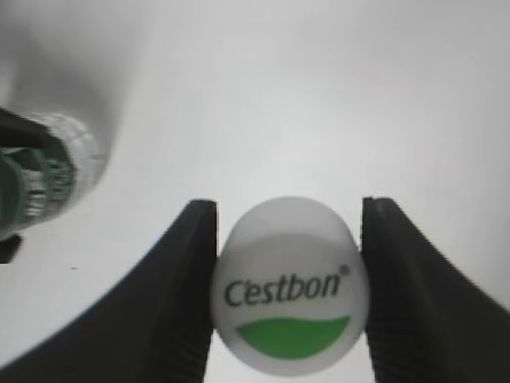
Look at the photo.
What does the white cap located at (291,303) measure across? Looks like 0.03 m.
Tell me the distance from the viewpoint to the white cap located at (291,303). 0.10 m.
